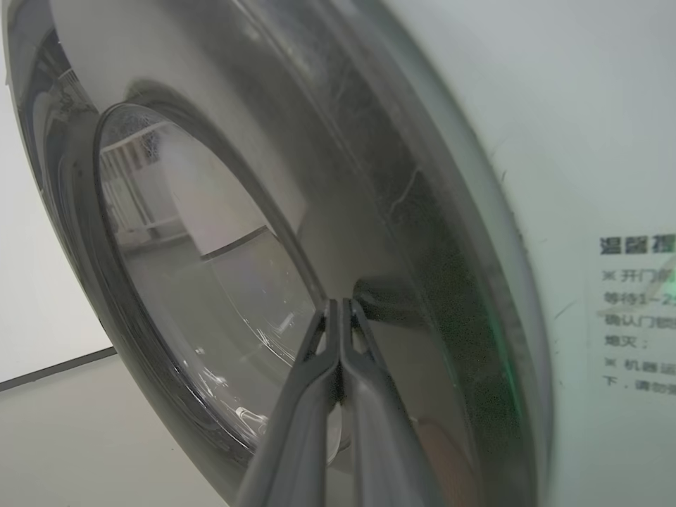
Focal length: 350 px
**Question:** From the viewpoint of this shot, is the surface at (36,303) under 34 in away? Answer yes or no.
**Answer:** No

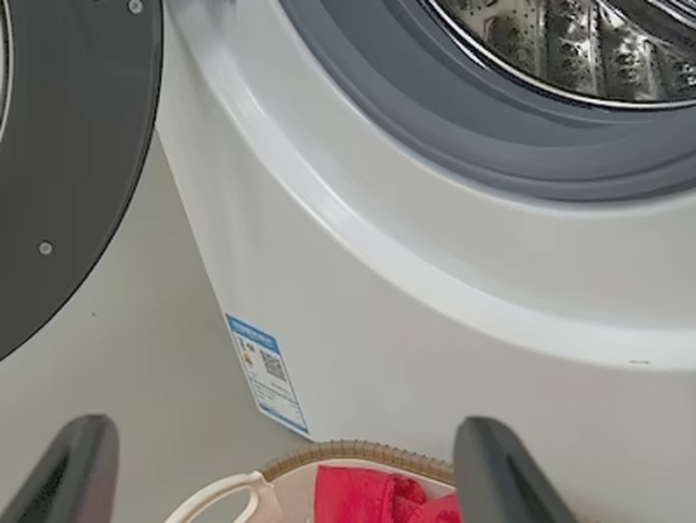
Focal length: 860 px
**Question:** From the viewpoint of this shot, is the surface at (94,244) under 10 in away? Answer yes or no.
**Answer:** No

